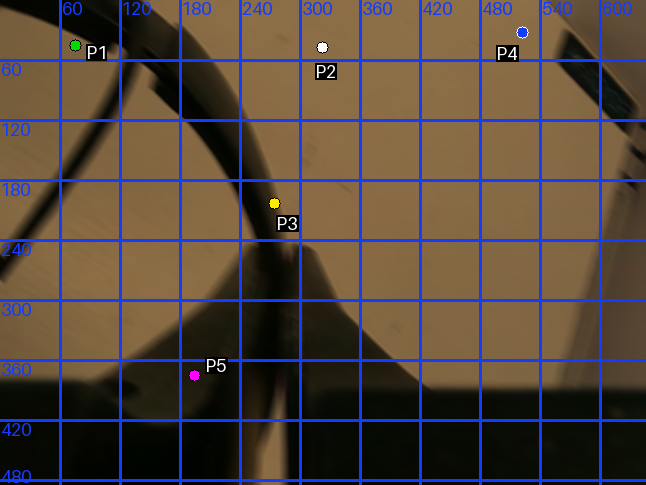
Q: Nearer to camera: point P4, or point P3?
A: point P3
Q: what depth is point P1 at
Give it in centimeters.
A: 33.9 cm
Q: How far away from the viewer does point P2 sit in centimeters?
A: 42.2 cm
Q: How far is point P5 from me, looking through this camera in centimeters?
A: 8.0 cm
